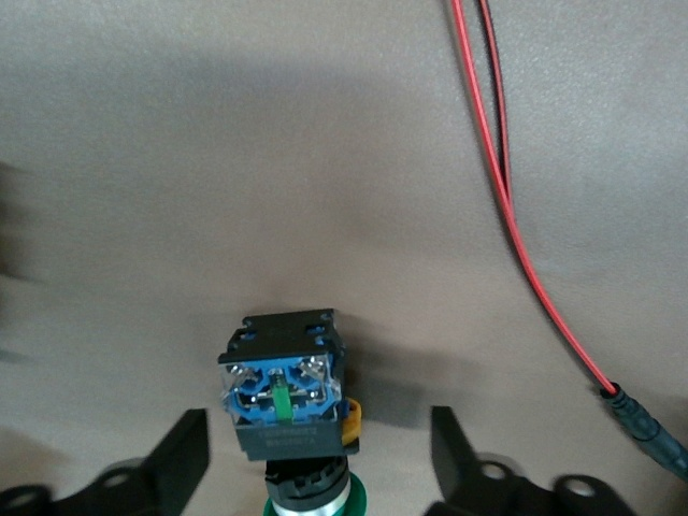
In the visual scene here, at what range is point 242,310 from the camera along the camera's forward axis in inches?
5.74

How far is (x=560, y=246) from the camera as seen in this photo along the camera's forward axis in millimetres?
134

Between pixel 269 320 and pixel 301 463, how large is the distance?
1.91 inches

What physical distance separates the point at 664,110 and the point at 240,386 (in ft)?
0.482

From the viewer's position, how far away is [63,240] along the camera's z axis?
138 millimetres

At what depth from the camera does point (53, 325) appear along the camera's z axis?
0.151m

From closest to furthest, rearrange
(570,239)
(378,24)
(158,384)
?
(378,24) → (570,239) → (158,384)

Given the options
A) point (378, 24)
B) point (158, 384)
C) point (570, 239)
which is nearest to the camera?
point (378, 24)

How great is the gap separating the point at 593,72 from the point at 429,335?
0.309ft

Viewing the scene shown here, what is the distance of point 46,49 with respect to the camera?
11.7 centimetres

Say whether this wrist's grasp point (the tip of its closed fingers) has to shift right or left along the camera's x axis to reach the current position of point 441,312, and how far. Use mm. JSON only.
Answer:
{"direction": "right", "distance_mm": 43}

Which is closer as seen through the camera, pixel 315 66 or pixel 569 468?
pixel 315 66

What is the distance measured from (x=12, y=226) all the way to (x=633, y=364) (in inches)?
8.69

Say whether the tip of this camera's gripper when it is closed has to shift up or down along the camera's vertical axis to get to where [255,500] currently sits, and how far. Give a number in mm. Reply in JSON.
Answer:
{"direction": "down", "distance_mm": 41}

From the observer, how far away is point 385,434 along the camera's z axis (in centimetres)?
16.4

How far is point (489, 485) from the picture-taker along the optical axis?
102mm

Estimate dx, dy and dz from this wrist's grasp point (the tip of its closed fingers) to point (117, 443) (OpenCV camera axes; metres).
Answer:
(-0.085, 0.013, 0.006)

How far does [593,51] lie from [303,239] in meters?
0.099

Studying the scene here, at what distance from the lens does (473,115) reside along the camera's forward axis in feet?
0.394

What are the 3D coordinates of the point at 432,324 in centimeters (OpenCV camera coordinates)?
(3.0, 2.1, 14.6)

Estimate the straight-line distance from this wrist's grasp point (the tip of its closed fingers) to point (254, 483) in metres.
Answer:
0.045

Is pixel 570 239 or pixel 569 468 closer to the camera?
pixel 570 239

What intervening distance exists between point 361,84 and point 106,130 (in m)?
0.078

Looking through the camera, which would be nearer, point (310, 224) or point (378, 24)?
point (378, 24)

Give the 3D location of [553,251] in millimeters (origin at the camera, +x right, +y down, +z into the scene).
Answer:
(67, -4, 134)

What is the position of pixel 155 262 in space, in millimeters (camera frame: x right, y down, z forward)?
(-65, 0, 140)

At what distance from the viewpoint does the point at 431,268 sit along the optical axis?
138 millimetres
